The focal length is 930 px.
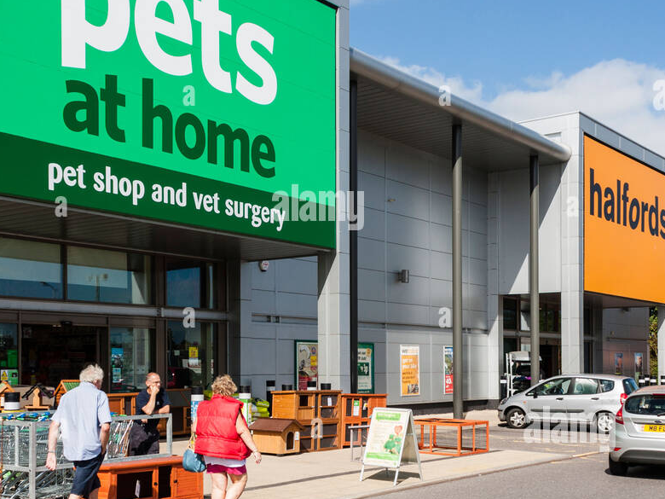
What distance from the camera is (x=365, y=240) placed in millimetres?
26439

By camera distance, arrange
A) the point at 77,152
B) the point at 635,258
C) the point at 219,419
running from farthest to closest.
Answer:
the point at 635,258 > the point at 77,152 > the point at 219,419

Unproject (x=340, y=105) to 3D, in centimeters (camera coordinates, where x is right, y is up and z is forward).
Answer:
(17, 309, 2003)

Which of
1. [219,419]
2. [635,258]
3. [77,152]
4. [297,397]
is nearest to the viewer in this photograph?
[219,419]

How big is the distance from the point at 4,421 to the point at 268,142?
8444mm

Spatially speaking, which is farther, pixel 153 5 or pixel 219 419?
pixel 153 5

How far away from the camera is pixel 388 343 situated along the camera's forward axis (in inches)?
1063

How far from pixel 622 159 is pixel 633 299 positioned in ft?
17.5

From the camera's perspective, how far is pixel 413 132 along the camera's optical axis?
26703mm

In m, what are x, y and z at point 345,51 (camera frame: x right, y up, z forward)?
(0.28, 4.28, 20.20)

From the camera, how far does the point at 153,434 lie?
1160 centimetres

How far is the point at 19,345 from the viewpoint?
16.6 metres

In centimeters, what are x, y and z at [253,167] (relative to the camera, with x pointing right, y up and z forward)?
(-148, 154, 1754)

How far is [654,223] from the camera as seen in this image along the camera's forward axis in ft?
121

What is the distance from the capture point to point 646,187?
36.2 m

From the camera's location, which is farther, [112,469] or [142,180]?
[142,180]

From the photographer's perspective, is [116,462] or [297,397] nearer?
[116,462]

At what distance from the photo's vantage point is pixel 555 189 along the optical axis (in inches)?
1213

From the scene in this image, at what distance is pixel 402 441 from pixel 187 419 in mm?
7380

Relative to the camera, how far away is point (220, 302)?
2148 centimetres

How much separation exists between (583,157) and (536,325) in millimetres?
6153

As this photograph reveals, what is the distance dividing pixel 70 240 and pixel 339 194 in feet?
18.5

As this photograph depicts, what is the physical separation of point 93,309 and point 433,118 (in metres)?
11.1
